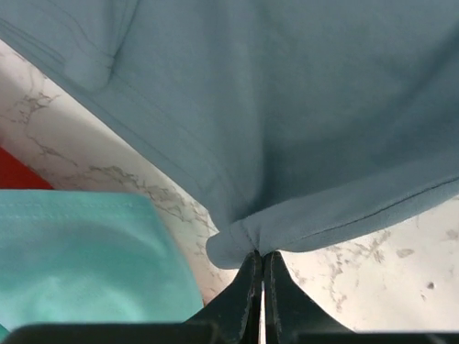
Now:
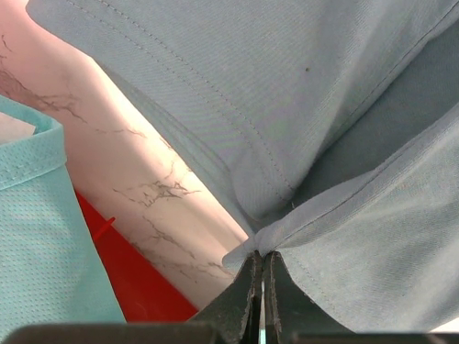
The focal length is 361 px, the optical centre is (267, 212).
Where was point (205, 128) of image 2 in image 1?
[38, 29]
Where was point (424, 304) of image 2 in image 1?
[259, 150]
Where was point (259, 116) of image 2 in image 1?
[74, 8]
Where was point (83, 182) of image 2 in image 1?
out of view
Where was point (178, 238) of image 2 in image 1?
[59, 148]
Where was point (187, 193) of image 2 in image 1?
[51, 100]
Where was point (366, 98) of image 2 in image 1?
out of view
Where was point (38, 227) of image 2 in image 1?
out of view
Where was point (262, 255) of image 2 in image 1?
on the gripper
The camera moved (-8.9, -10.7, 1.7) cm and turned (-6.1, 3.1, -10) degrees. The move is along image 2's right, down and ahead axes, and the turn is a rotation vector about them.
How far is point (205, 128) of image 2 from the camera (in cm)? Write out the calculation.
In image 1: (38, 29)
Lens distortion: small
Corrected for the turn = (38, 29) rotated by (6.1, -3.1, 10) degrees = (35, -74)
Disparity in y = -74 - 128 = -202 px
Pixels from centre = -74 - 212 = -286 px
Depth = (focal length × move down - pixels from centre × move ahead) / disparity = (361 × (-10.7) - (-286) × 1.7) / (-202) = (-3862.7 - (-486.2)) / (-202) = -3376.5 / (-202) = 16.7 cm
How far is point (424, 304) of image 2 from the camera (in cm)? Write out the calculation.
In image 1: (259, 150)
Lens distortion: small
Corrected for the turn = (259, 150) rotated by (6.1, -3.1, 10) degrees = (254, 107)
Disparity in y = 107 - 304 = -197 px
Pixels from centre = 107 - 212 = -105 px
Depth = (focal length × move down - pixels from centre × move ahead) / disparity = (361 × (-10.7) - (-105) × 1.7) / (-197) = (-3862.7 - (-178.5)) / (-197) = -3684.2 / (-197) = 18.7 cm
